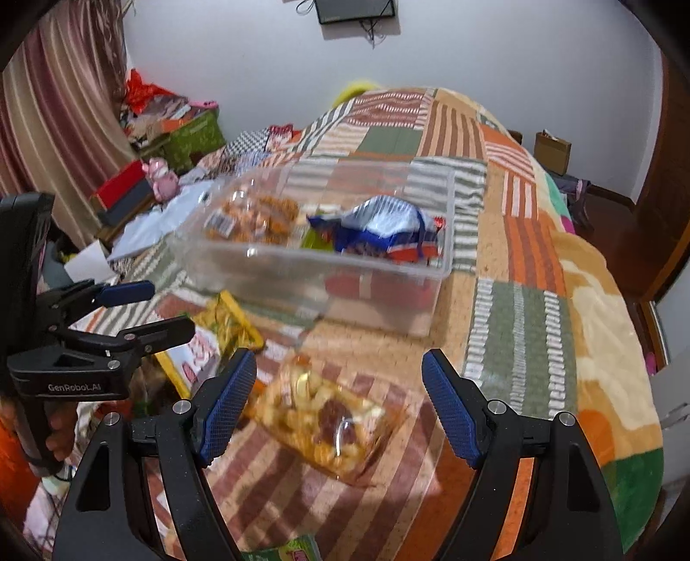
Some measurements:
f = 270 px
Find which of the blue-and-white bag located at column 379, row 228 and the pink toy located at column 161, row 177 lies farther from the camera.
The pink toy.

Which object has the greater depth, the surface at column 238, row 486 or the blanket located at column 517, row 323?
The blanket located at column 517, row 323.

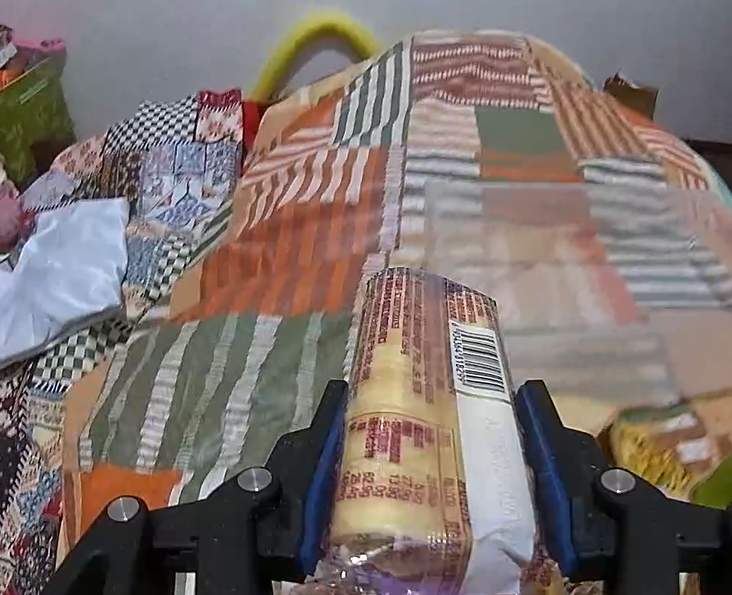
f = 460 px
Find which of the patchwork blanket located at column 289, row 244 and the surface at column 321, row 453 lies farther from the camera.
The patchwork blanket located at column 289, row 244.

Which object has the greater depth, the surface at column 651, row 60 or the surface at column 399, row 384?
The surface at column 651, row 60.

